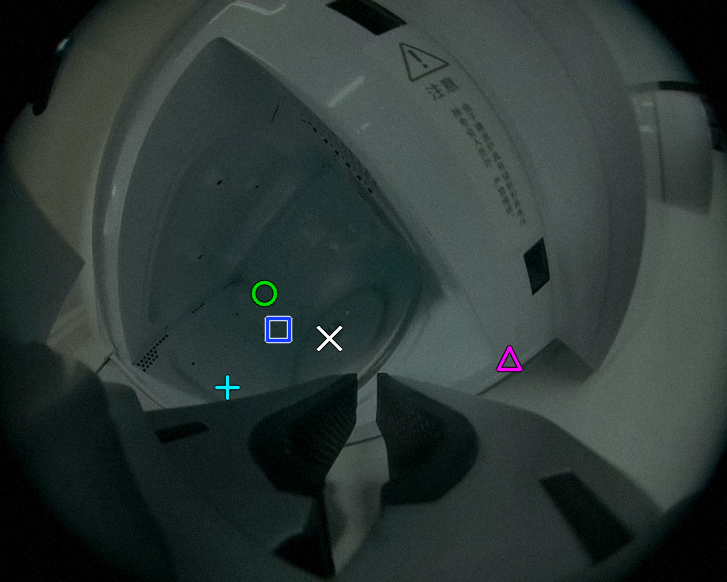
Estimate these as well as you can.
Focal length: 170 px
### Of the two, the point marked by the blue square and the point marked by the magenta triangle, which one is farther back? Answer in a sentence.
The point marked by the blue square is further away.

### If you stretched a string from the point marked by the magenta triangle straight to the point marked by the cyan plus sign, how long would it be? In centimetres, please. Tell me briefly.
Roughly 30.8 cm in a straight line.

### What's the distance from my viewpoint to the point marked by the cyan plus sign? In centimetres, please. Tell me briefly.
Maybe 18.4 cm.

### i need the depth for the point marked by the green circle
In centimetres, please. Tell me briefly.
31.3 cm.

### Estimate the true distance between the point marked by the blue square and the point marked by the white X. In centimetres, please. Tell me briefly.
Straight line: 14.9 cm.

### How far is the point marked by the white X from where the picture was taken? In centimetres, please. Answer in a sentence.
It's roughly 24.5 cm from the lens.

